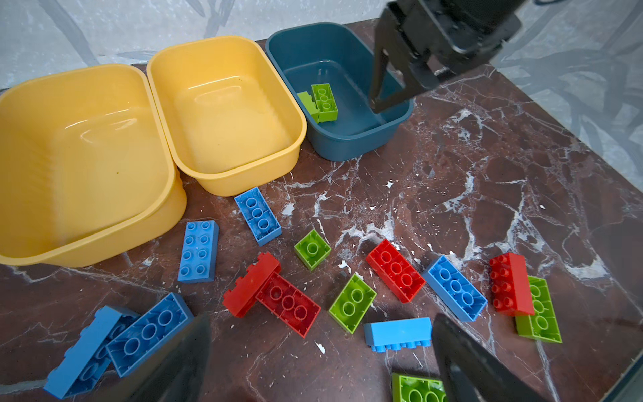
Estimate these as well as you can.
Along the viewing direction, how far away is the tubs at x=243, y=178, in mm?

273 mm, roughly.

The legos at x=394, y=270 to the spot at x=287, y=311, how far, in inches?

Roughly 5.2 in in a straight line.

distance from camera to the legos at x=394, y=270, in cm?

Estimated at 27.1 cm.

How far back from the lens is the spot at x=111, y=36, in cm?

39.2 cm.

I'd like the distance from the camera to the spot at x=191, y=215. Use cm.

Roughly 29.3 cm.

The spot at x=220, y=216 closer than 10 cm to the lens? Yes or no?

No.

